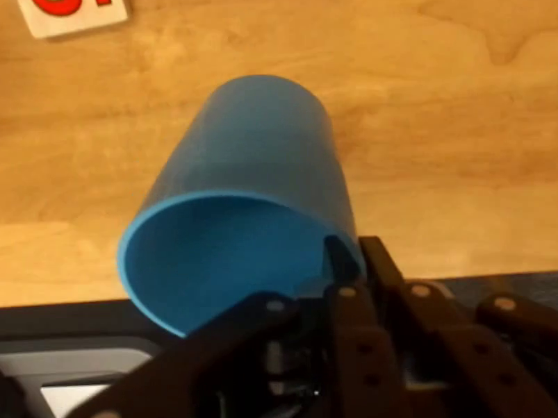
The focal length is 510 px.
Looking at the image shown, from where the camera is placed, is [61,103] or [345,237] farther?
[61,103]

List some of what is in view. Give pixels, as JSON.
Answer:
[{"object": "blue cup", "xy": [260, 143]}]

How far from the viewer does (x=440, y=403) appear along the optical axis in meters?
0.092

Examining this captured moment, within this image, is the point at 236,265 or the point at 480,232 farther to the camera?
the point at 480,232

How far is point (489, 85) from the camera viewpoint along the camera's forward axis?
0.969 ft

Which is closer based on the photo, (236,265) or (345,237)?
(345,237)

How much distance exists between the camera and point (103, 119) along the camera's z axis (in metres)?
0.305

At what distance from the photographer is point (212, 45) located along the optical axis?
28.4 centimetres

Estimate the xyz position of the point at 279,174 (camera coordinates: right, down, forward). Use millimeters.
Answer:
(0, -10, 149)

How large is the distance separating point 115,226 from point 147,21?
13.7cm

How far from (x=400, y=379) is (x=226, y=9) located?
23.6 centimetres

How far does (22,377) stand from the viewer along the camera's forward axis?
761 mm

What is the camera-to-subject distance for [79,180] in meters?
0.325

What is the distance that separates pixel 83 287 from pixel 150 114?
14.6cm

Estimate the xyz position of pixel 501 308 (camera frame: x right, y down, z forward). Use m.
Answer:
(0.052, 0.023, 0.119)

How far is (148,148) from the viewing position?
315 mm

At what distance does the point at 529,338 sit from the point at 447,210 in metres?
0.234

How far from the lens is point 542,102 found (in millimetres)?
301
